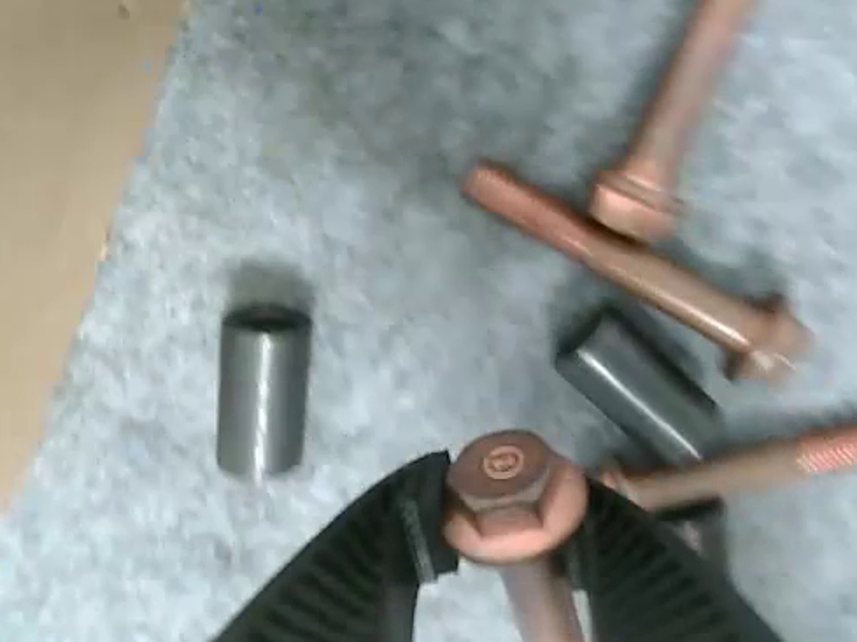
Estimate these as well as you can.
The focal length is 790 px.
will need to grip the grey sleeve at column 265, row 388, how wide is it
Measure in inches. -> Roughly 0.6 inches
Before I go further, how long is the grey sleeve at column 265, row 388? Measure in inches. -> Roughly 1.5 inches
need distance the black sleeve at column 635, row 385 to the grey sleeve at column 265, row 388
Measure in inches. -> Roughly 2.9 inches
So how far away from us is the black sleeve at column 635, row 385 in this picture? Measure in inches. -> Roughly 6.3 inches
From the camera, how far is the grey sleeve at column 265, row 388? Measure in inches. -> Roughly 6.2 inches
